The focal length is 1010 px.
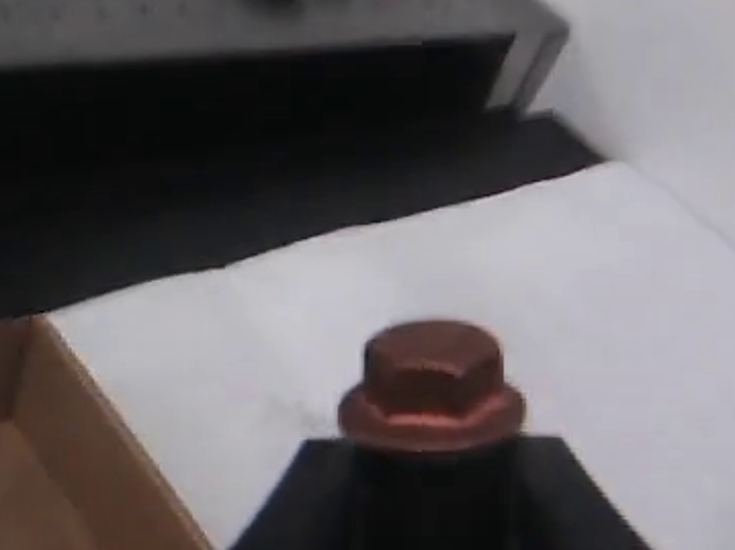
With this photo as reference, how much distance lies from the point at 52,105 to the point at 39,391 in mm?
191

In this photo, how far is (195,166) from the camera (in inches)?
24.11

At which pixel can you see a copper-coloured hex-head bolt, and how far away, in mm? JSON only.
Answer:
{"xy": [433, 385], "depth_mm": 104}

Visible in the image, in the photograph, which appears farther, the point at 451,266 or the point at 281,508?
the point at 451,266

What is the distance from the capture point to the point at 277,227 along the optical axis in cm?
59.0

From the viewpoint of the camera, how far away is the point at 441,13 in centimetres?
73.6

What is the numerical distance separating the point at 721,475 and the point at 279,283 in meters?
0.257

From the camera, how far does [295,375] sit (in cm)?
49.8

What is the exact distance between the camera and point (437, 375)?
10.4 cm

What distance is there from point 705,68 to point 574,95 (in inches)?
4.59

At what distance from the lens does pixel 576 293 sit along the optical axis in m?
0.625

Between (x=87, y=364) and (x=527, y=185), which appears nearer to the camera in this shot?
(x=87, y=364)

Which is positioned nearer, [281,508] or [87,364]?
[281,508]

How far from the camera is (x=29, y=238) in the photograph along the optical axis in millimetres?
519

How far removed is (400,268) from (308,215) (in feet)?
0.217

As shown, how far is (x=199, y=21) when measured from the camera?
23.84 inches

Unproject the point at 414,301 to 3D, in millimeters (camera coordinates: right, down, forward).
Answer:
(27, 15, 572)

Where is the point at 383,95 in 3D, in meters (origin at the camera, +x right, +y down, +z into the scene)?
(0.011, -0.123, 0.686)
